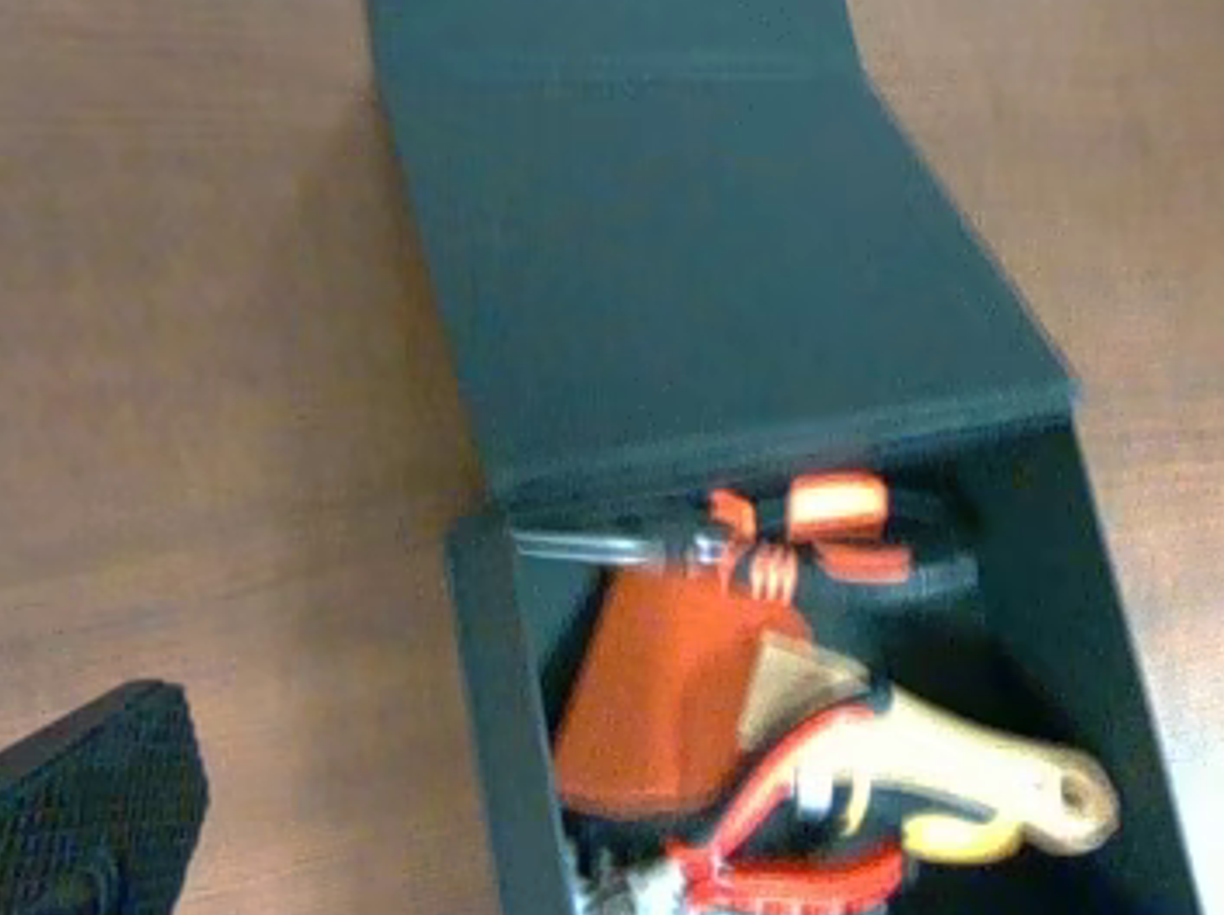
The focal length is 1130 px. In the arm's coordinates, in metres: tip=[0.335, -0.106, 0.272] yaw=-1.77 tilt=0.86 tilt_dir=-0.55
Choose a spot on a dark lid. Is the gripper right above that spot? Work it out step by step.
Dark lid: at (722, 296)
Spot straight below the gripper: (387, 726)
Error right in the image: about 0.082 m
Error up in the image: about 0.131 m
Image right, in the arm's axes = (cos(yaw), sin(yaw)) = (cos(-1.77), sin(-1.77)) = (-0.198, -0.980)
Image up, in the arm's axes = (-sin(yaw), cos(yaw)) = (0.980, -0.198)
Move = error right * image right + error up * image up = 0.082 * (-0.198, -0.980) + 0.131 * (0.980, -0.198) = (0.112, -0.106) m
Target = tip + move = (0.335, -0.106) + (0.112, -0.106) = (0.447, -0.212) m
Length of the move = sqrt(0.112^2 + (-0.106)^2) = 0.154 m
Lined up (within 0.02 m)? 0.154 >= 0.02, so no
